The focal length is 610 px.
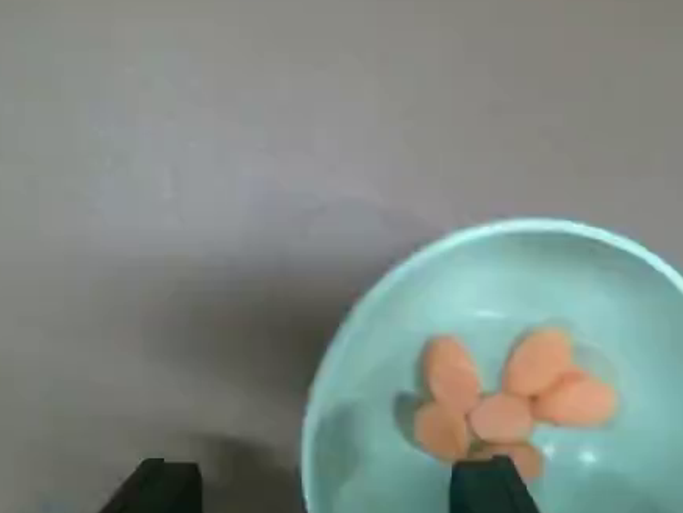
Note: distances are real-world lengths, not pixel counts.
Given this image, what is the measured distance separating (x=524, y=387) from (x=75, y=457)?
14.9cm

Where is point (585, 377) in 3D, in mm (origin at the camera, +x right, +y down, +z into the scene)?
(80, 40, 194)

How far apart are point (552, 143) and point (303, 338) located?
0.355 feet

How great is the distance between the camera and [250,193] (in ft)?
0.661

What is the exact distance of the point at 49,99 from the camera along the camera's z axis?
0.198m

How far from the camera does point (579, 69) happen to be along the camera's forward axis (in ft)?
0.681

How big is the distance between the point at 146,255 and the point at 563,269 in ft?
0.437

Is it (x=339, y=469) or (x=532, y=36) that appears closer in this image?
(x=339, y=469)

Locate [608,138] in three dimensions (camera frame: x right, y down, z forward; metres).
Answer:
(0.093, -0.041, 0.208)

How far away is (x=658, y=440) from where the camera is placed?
0.591ft

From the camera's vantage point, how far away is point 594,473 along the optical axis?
191 mm

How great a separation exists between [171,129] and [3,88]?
0.053 m

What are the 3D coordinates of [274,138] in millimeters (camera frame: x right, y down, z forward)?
(-22, -39, 202)

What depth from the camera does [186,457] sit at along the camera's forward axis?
19.9cm

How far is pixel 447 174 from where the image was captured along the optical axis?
0.672 ft

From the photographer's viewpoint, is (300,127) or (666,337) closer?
(666,337)

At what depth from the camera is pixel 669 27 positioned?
20.9 centimetres

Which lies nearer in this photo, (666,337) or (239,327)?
(666,337)

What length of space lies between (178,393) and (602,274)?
0.140 metres

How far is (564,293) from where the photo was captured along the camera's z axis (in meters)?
0.190

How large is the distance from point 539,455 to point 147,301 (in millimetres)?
139
